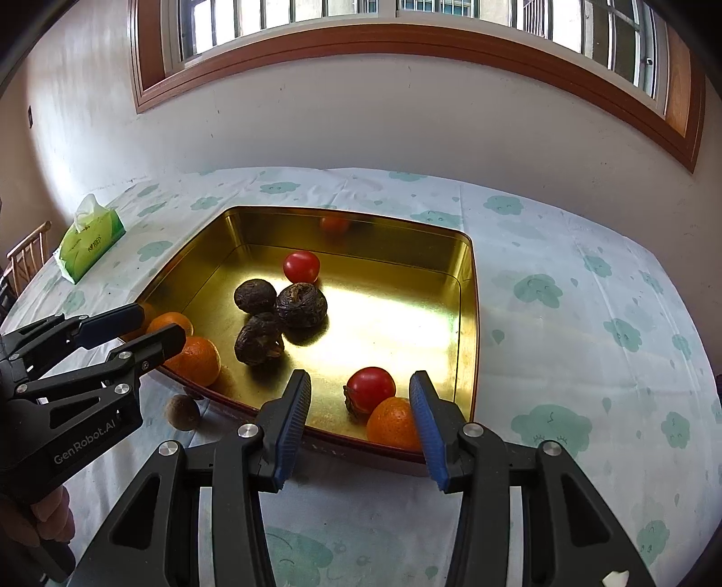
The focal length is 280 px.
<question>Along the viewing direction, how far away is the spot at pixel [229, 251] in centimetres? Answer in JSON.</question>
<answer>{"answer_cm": 27.1}</answer>
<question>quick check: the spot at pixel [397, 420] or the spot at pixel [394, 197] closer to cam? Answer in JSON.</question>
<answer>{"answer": "spot at pixel [397, 420]"}</answer>
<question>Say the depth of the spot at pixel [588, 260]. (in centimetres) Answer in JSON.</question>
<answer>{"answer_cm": 27.6}</answer>
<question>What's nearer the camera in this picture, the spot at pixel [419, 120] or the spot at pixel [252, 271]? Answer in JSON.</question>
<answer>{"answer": "spot at pixel [252, 271]"}</answer>
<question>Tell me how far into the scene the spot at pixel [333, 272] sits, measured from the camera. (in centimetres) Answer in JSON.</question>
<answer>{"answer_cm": 25.1}</answer>
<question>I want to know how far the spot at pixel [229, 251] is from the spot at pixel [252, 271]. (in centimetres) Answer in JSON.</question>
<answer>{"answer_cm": 4.5}</answer>
